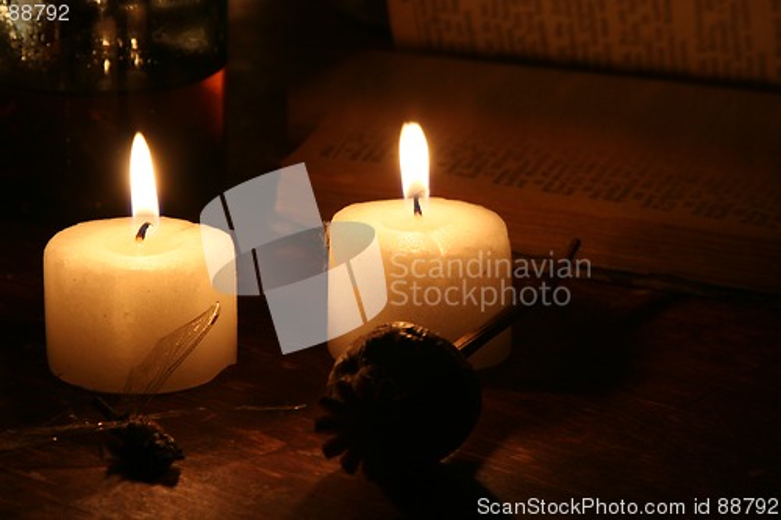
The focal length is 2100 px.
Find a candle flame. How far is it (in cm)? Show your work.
Position in the image: (142, 185)
Opposite edges: (138, 133), (152, 225)
Span in pixels = sqrt((152 - 138)**2 + (225 - 133)**2) = 93 px
True span ~ 2.3 cm
Distance = focal length * true span / span in pixels = 2100 * 2.3 / 93 = 51.9 cm
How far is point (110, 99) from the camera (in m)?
0.61
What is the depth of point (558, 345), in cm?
54.4
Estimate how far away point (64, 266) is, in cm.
50.6
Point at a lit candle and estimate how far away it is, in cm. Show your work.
Position in the image: (135, 294)
Opposite edges: (97, 388), (147, 150)
Span in pixels = sqrt((147 - 97)**2 + (388 - 150)**2) = 243 px
True span ~ 5.9 cm
Distance = focal length * true span / span in pixels = 2100 * 5.9 / 243 = 51.0 cm
